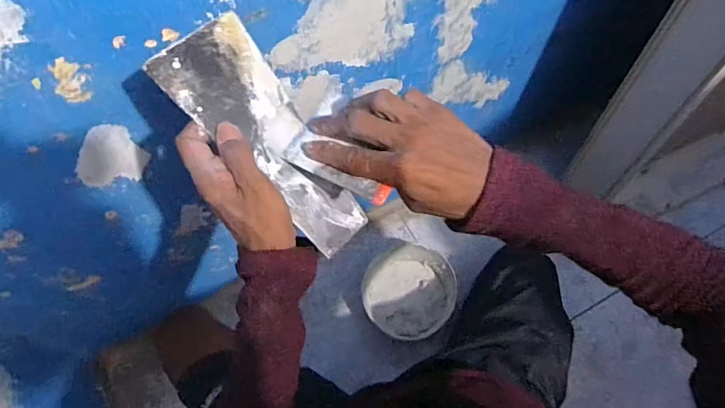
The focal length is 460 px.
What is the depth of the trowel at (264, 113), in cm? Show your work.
Edge pixels: (183, 37), (366, 224)
Actual size: about 22.2 cm
Apparent size = sqrt((366 - 183)^2 + (224 - 37)^2) = 262 px
Distance from the camera = focal length * actual size / apparent size = 460 * 22.2 / 262 = 39.0 cm
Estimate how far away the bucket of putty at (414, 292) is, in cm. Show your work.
Edge pixels: (408, 243), (408, 341)
Actual size: about 20.2 cm
Apparent size = 341 - 243 = 98 px
Distance from the camera = focal length * actual size / apparent size = 460 * 20.2 / 98 = 94.8 cm
